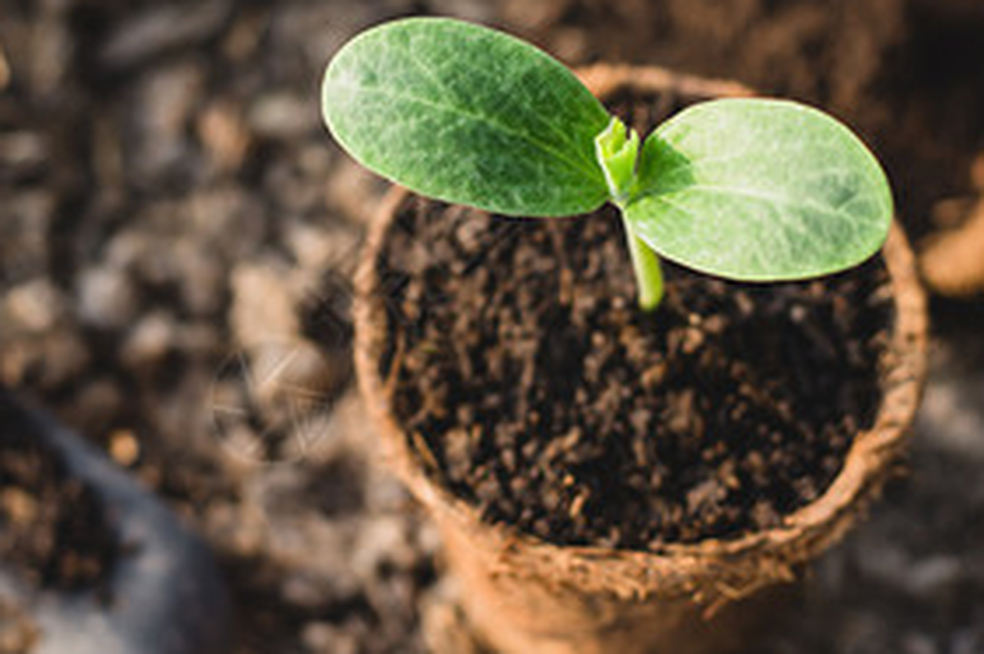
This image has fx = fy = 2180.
Verify: the spot at <309, 386> has smaller depth from the camera than the pot rim at <670, 557>. Answer: No.
Depth of the green sprout from the viewer? Give it in mm. Tell me briefly. Answer: Maybe 286mm.
How far is the biodegradable fiber pot at <628, 585> from where the picture was taken? Give it in mm. Tell me briefly. Answer: Maybe 301mm.
In three-dimensional space, how far apart are the biodegradable fiber pot at <628, 585> and the pot rim at <670, 557>? Give it in mm. Tell me briefly. Answer: About 7mm apart.
Quick one: depth of the spot at <642, 197>? Give it in mm. Tell me briefly. Answer: The camera is 283mm from the spot at <642, 197>.
Please report the distance between the lens and the spot at <586, 540>. Give it in mm. Tell me briefly. Answer: About 306mm.
Could you work out the distance between the green sprout at <590, 159> and the spot at <586, 540>? Give it in mm. Tell me briefly. Answer: 56mm
Find the depth of the spot at <677, 313>. Give it in mm. Tell me briefly. Answer: Maybe 315mm.
